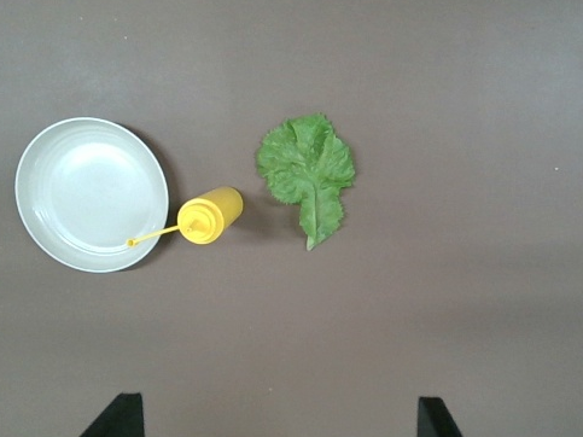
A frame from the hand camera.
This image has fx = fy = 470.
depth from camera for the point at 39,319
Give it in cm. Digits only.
67.0
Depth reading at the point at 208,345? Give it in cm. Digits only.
65.8
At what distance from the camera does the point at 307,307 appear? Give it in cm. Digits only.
63.9
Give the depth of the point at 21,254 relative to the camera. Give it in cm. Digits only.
65.6
